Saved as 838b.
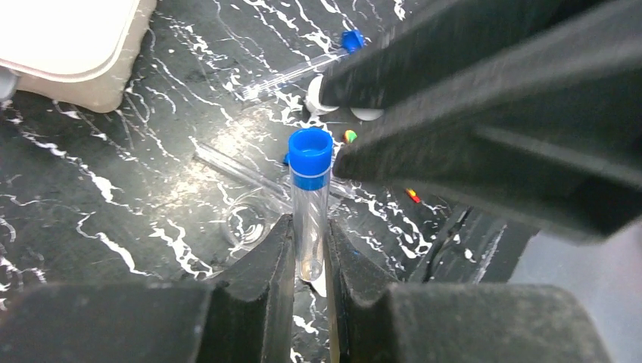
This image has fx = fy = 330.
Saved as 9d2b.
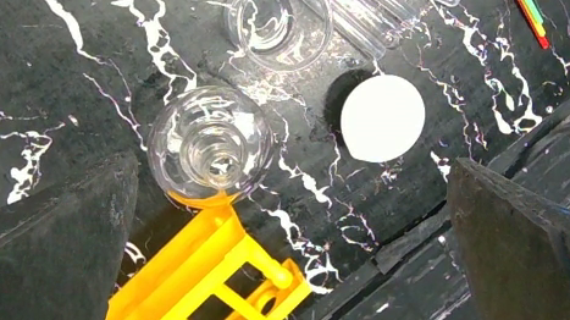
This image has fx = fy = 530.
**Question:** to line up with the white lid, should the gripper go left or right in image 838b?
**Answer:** left

